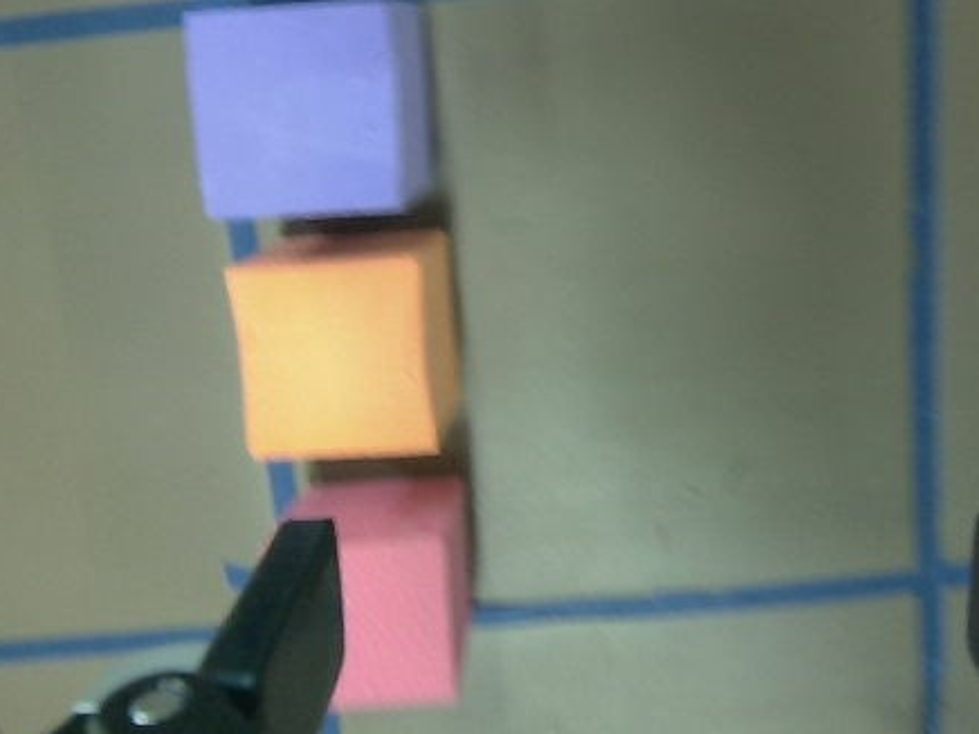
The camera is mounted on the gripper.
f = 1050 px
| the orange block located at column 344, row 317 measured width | 7 cm |
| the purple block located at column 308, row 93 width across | 7 cm |
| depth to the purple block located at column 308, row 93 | 30 cm |
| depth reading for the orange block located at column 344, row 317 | 32 cm |
